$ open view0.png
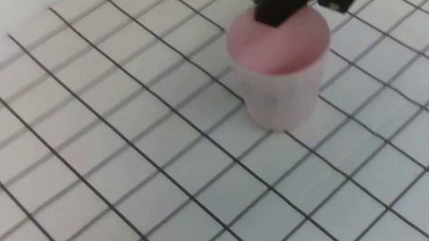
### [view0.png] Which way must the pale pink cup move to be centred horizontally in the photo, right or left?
Left.

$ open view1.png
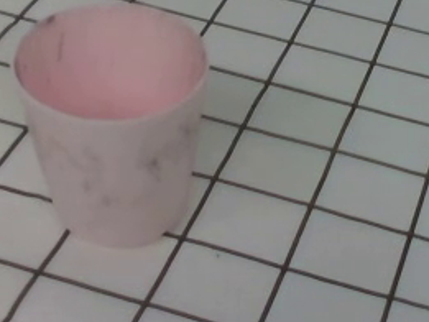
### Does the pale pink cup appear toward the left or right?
Left.

